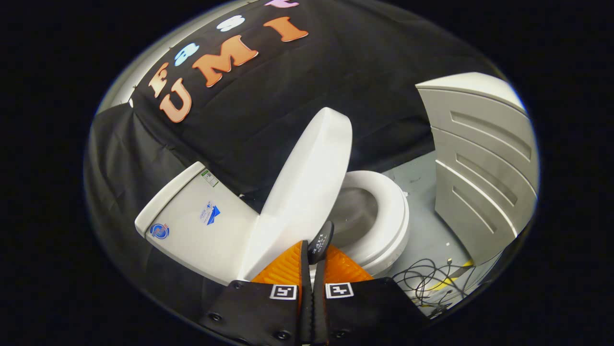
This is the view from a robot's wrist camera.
Along the viewing direction, how far away is the spot at pixel (256,105), in cm? Reply in plain English.
Answer: About 79.8 centimetres.
What depth does the camera see the white tank near (191,221) at, in cm? Reply in plain English.
Answer: It's roughly 34.0 centimetres from the lens.
ok so the spot at pixel (300,93) and the spot at pixel (209,265), which one is further away from the camera in this shot
Reply in plain English.
Answer: The spot at pixel (300,93) is the farther one.
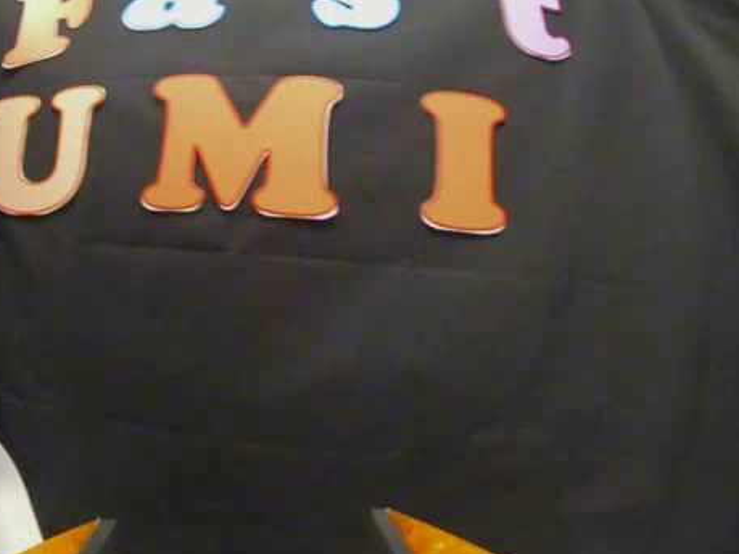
Along the viewing direction, how far away is the spot at pixel (248,105), in cm? Reply in plain English.
Answer: About 106.3 centimetres.
What depth does the camera see the spot at pixel (229,79) at, in cm? Reply in plain English.
Answer: It's roughly 107.1 centimetres from the lens.
